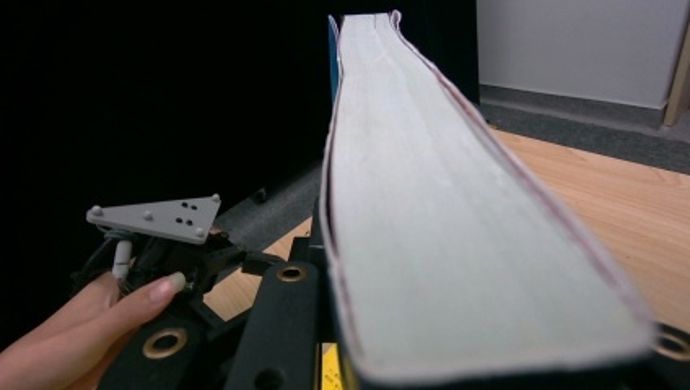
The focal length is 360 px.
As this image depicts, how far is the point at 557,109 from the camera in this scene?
4.786 ft

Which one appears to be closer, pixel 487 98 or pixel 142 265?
pixel 142 265

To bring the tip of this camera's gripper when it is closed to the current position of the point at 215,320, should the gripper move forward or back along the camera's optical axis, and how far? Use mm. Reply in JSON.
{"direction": "forward", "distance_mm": 153}

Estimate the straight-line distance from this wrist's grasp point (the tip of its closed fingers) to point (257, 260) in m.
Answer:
0.258

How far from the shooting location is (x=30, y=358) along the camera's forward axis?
21.6 centimetres

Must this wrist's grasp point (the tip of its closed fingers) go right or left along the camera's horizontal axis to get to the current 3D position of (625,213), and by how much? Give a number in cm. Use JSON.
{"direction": "right", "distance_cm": 25.7}

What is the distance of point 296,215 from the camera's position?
59.68 inches

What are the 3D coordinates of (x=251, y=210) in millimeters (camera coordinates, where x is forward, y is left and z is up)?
(1650, 432, -73)

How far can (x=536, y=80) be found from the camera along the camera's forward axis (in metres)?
1.464

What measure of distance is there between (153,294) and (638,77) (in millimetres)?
1558

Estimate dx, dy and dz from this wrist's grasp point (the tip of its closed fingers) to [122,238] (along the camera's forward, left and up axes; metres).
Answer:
(0.136, 0.165, -0.024)

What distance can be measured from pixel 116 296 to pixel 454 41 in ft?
4.666

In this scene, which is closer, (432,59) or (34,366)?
(34,366)

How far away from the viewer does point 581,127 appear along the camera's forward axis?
4.440 ft

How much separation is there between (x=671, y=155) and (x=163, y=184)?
1.682 m

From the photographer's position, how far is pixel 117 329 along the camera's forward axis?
22.9 cm

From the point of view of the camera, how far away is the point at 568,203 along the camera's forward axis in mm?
360

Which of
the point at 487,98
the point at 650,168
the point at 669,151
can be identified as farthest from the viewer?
the point at 487,98

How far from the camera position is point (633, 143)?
3.954 ft

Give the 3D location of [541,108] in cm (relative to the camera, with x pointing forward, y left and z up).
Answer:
(150.8, -84.5, 37.3)

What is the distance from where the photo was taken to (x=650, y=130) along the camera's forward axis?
1.230m

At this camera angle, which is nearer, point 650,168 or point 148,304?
point 148,304

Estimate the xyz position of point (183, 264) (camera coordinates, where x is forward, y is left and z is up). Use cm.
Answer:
(27.4, 12.5, -5.4)

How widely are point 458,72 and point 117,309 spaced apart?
146.4 cm

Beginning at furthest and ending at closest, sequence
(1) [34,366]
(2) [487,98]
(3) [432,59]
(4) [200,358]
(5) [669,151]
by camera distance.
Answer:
1. (2) [487,98]
2. (3) [432,59]
3. (5) [669,151]
4. (1) [34,366]
5. (4) [200,358]

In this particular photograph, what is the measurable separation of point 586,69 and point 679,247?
1287 mm
